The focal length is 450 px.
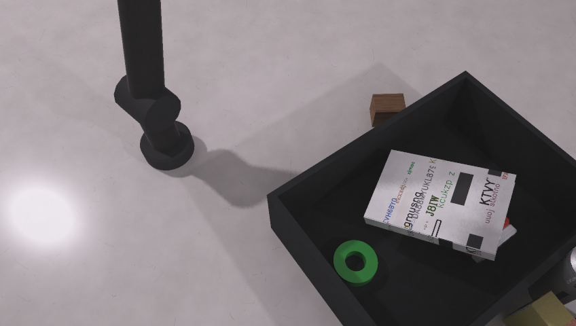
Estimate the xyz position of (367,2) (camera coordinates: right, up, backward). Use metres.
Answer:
(0.180, 0.365, -1.018)

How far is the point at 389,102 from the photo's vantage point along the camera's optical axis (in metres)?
0.812

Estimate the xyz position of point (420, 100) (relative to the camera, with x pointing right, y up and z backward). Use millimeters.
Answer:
(212, 101, -719)

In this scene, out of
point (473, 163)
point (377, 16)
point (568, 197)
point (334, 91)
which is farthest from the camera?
point (377, 16)

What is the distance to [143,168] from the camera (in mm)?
802

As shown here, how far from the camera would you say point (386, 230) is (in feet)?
2.394

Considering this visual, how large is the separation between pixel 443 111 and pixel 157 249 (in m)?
0.548

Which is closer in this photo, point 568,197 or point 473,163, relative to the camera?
point 568,197

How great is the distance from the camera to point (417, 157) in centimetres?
69.1

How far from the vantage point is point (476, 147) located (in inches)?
31.82

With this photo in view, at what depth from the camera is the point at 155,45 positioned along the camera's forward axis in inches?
23.92

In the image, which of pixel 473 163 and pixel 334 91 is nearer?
pixel 473 163

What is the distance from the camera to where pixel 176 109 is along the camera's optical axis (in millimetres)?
705

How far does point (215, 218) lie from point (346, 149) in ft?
0.820

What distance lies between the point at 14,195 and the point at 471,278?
771mm

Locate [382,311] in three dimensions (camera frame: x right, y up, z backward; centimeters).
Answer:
(13.9, -22.0, -66.4)

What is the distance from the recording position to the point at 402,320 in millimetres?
657

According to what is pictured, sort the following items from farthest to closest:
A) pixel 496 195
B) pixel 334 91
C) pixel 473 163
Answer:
pixel 334 91 > pixel 473 163 > pixel 496 195

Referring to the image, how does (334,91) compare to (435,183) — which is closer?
(435,183)

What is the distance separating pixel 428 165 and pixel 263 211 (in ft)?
0.911

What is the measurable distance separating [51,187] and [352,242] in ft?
1.740

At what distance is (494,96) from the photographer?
0.720m

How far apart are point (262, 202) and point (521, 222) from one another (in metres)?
0.427
